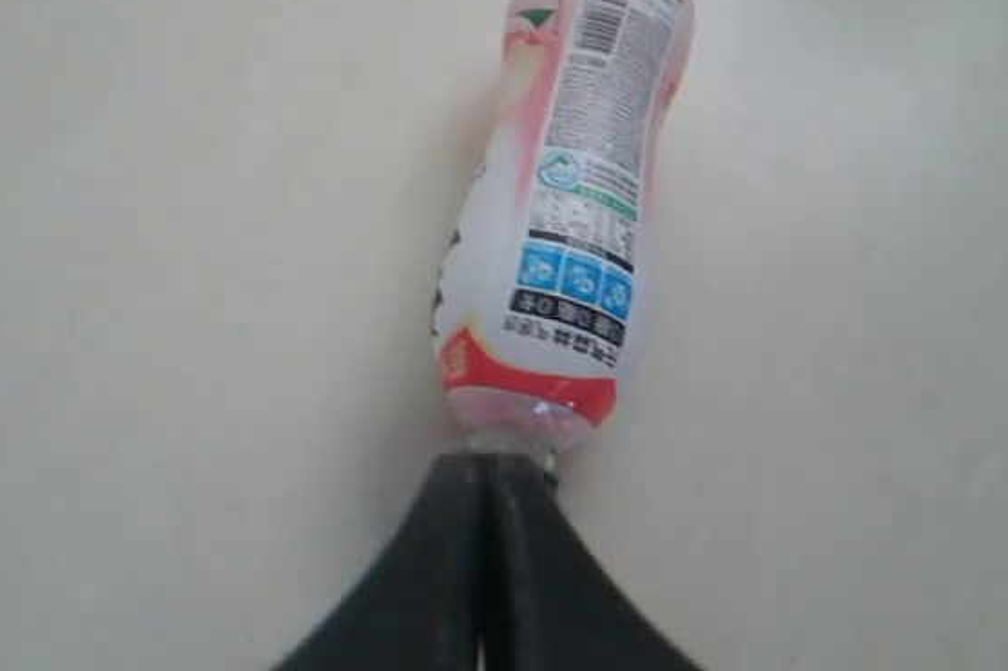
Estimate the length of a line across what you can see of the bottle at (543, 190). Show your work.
True size ≈ 5.3 cm
Endpoints: (476, 178), (643, 210)
Size in pixels = √((643 − 476)² + (210 − 178)²) = 170 px
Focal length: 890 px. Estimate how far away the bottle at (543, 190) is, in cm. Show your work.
Depth = focal length × true size ÷ size in pixels = 890 × 5.3 ÷ 170 = 27.7 cm
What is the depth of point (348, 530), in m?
0.281
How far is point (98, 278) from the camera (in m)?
0.301
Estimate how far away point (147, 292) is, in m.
0.301
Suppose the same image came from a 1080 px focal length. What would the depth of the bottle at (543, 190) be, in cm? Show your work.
Depth = focal length × true size ÷ size in pixels = 1080 × 5.3 ÷ 170 = 33.7 cm
